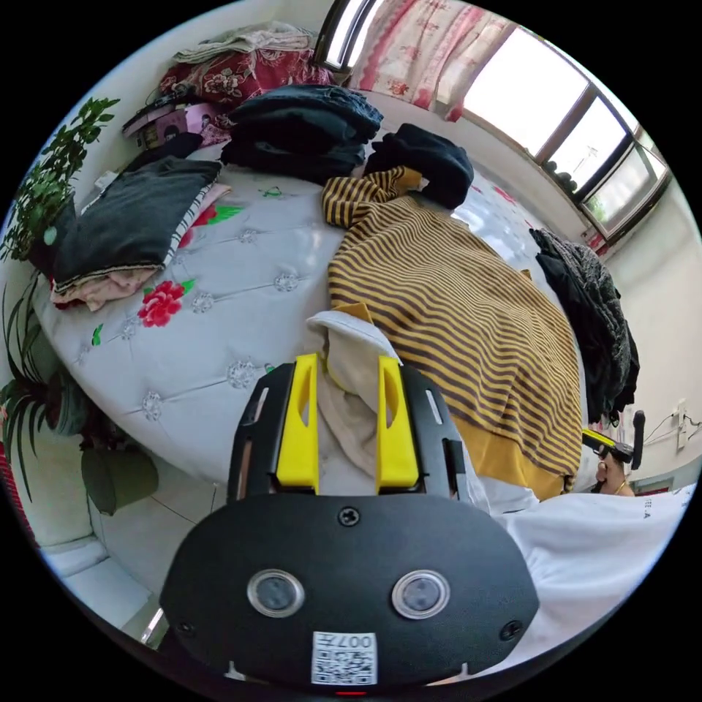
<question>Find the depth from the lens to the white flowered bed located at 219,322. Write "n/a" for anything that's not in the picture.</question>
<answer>Around 9.1 in.</answer>
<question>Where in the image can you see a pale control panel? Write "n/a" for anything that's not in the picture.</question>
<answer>n/a</answer>
